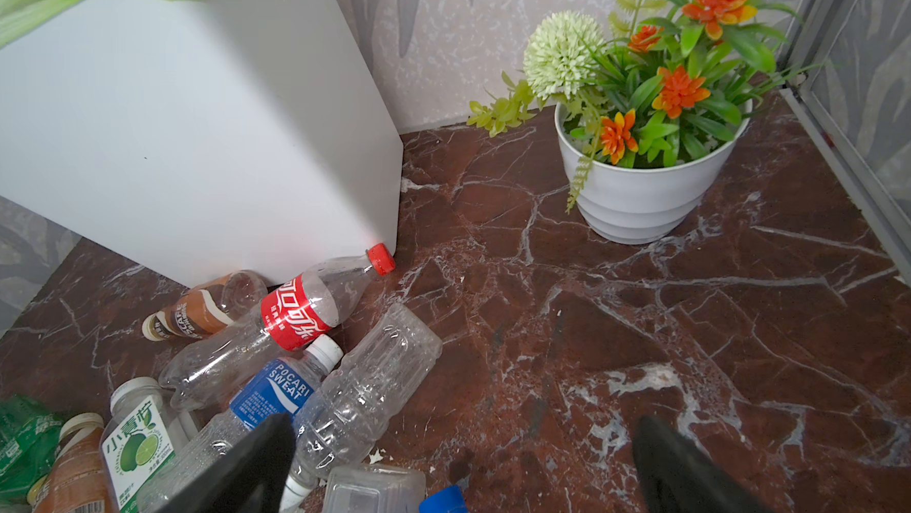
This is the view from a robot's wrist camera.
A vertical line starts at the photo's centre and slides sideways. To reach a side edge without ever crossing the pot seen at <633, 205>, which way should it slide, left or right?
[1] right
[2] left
[2] left

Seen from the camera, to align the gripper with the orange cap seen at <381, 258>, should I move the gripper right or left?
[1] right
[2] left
[2] left

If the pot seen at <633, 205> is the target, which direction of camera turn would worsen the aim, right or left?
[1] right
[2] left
[2] left

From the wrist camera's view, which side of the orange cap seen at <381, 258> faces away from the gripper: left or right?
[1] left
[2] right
[1] left

